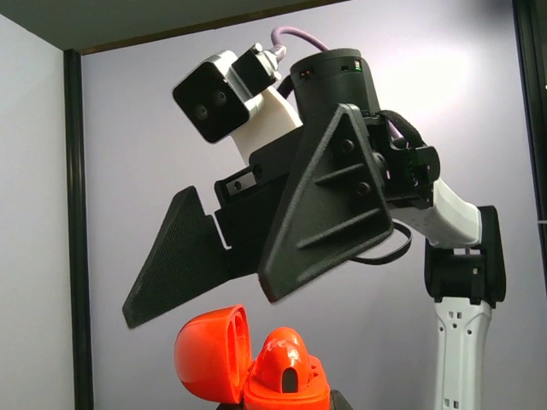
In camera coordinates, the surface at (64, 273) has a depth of 88 cm.
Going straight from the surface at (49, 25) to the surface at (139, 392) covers 87 cm.
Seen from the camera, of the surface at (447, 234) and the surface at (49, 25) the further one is the surface at (49, 25).
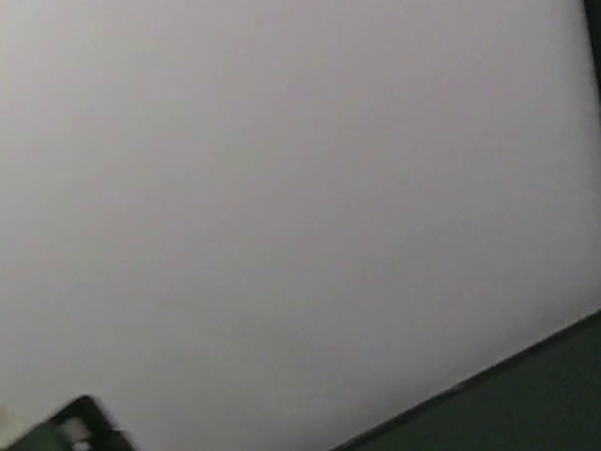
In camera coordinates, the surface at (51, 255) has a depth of 73 cm.
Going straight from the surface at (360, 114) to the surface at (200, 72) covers 17 cm.
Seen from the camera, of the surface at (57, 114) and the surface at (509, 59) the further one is the surface at (509, 59).
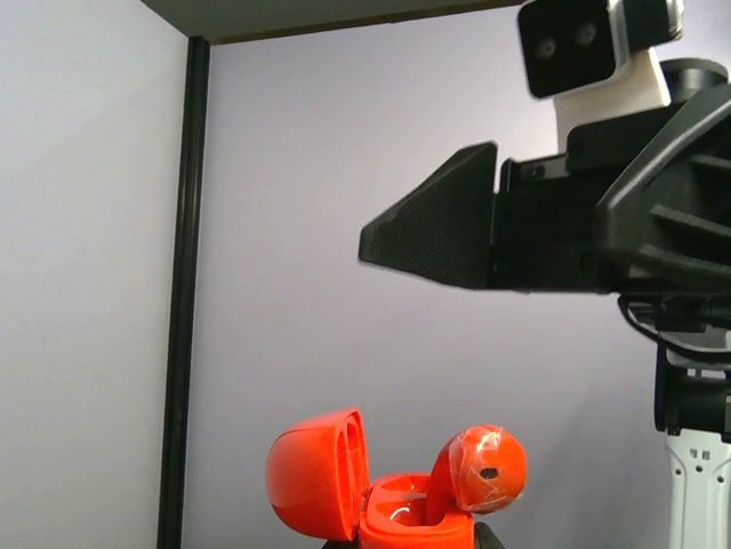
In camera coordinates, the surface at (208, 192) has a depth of 96 cm.
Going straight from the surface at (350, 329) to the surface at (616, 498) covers 47 cm.
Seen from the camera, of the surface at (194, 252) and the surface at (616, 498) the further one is the surface at (194, 252).
